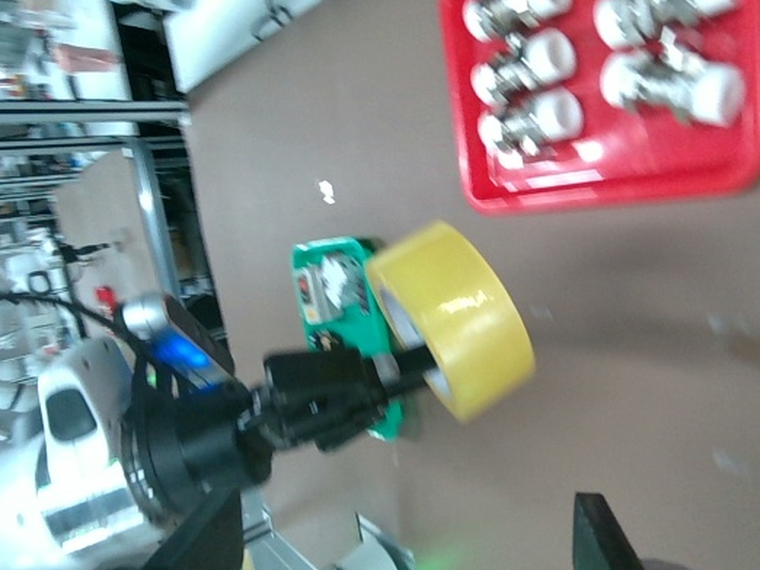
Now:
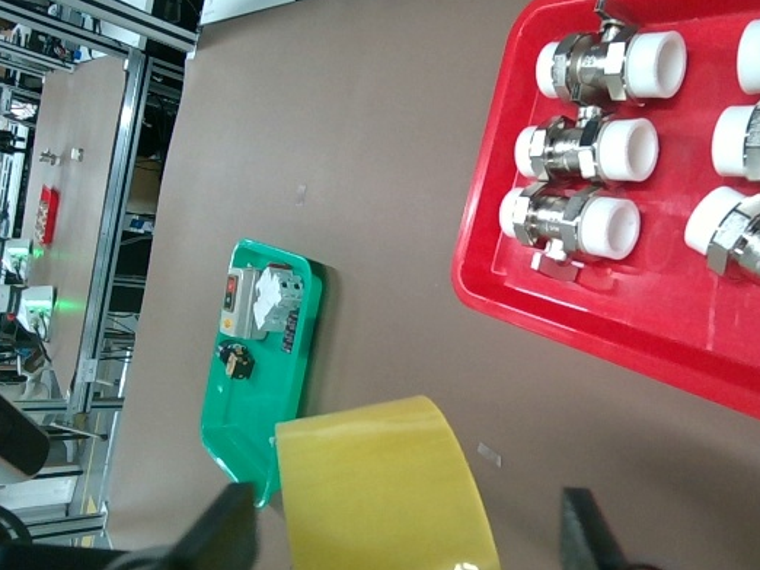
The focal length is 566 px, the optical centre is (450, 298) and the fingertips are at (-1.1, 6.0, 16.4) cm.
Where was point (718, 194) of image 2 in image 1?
[615, 62]
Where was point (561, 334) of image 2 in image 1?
[555, 202]
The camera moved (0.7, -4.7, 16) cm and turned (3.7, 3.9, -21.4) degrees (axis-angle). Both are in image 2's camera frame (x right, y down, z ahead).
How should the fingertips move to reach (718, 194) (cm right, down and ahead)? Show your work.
In image 1: (615, 62)
Lens distortion: small
Without the rotation = (615, 62) rotated by (-3.7, -3.9, 21.4) degrees = (636, 173)
Disparity in x = 636 − 718 = -82 px
Pixels from centre = 636 − 450 = 186 px
Depth = (focal length × move right − pixels from centre × move ahead) / disparity = (566 × 0.7 − 186 × 16) / (-82) = (396.2 − 2976) / (-82) = -2579.8 / (-82) = 31.5 cm
Right of the camera ≈ 15.1 cm
Down from the camera ≈ -5.8 cm
From the fingertips = (right, down, depth) − fingertips = (15.1, -5.8, 31.5) − (-1.1, 6.0, 16.4) = (16.2, -11.8, 15.1) cm
Between the fingers? no
